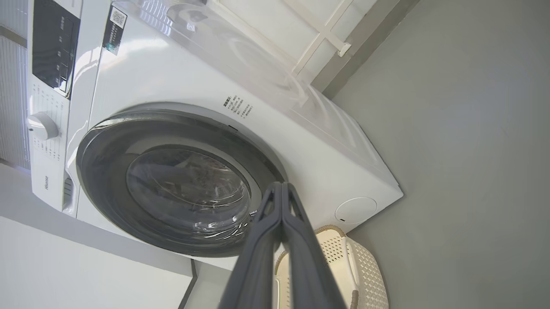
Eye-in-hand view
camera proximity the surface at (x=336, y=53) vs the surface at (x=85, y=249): surface at (x=336, y=53)
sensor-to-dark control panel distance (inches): 12.0
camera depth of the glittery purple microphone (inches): can't see any glittery purple microphone
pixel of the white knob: (x=41, y=125)
